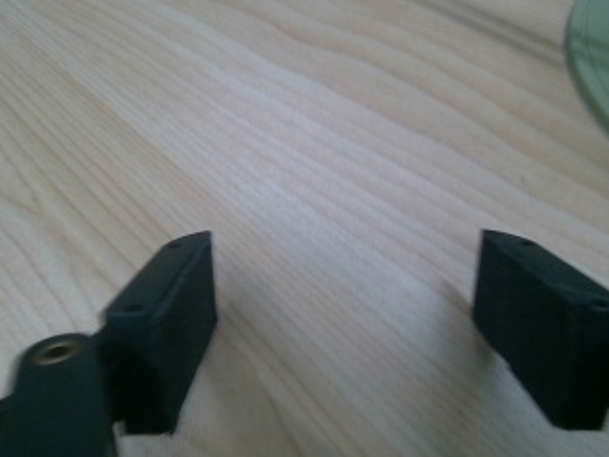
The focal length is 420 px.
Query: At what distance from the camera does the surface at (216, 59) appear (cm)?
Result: 15.3 centimeters
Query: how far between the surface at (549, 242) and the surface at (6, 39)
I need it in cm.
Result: 20.4 centimeters
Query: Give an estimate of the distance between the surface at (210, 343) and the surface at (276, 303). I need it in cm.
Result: 1.9 centimeters
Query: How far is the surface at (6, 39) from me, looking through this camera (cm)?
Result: 16.0 centimeters
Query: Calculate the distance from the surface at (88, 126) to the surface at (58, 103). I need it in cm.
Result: 1.7 centimeters
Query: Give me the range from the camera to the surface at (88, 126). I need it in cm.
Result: 13.7 centimeters
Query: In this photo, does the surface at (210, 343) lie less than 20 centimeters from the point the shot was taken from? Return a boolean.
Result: true
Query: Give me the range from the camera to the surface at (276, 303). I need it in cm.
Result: 10.7 centimeters
